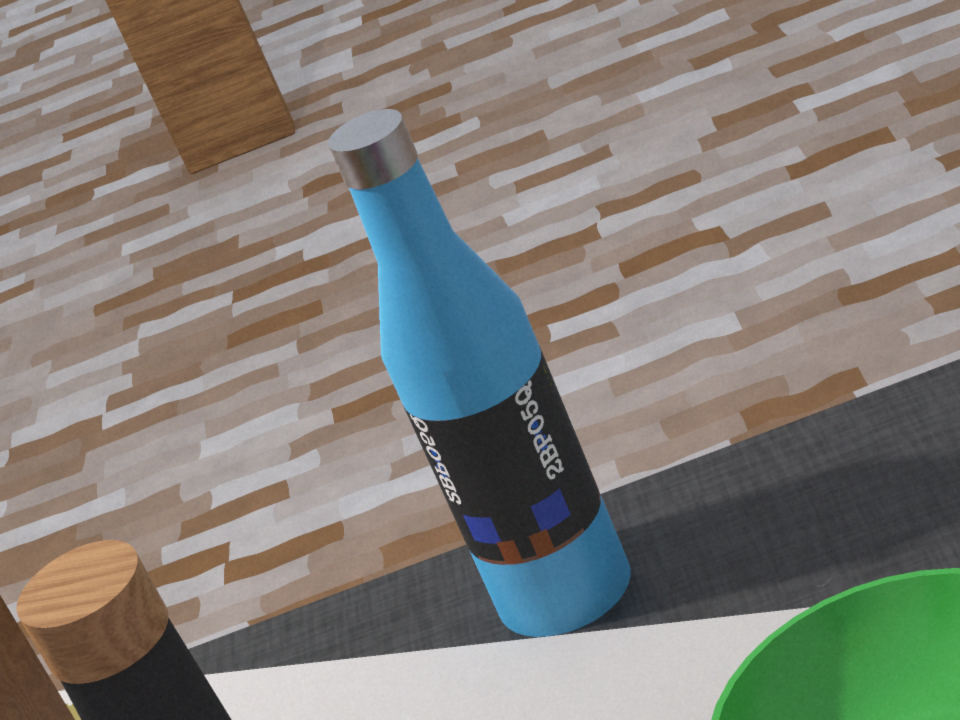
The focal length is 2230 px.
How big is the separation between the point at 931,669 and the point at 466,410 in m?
0.203

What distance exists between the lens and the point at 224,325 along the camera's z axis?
10.145 feet

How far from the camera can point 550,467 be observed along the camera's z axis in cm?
89.5

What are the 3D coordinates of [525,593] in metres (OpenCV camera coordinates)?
(0.019, 0.096, 0.920)

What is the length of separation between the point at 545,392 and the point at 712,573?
0.111 meters

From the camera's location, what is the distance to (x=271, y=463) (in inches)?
107.70

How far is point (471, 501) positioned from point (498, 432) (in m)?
0.037

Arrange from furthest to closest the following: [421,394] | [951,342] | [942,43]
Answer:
[942,43] > [951,342] > [421,394]

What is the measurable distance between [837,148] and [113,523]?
3.416ft

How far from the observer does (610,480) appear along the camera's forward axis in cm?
244.6

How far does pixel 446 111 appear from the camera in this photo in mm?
3427

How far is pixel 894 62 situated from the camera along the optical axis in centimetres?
303.0

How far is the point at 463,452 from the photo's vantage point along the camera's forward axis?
88.4cm

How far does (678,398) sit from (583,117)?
2.658 feet

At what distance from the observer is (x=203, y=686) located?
0.521 m

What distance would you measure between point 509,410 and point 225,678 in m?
0.207

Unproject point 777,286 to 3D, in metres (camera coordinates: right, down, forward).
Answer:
(0.355, -0.088, 2.657)

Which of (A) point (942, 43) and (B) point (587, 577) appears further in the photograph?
(A) point (942, 43)

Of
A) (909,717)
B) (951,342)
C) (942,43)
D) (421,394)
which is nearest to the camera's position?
(909,717)

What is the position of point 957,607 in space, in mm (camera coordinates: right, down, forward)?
(175, 91, 815)

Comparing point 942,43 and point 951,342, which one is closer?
point 951,342

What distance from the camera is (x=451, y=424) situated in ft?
2.876

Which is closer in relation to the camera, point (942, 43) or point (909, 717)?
point (909, 717)
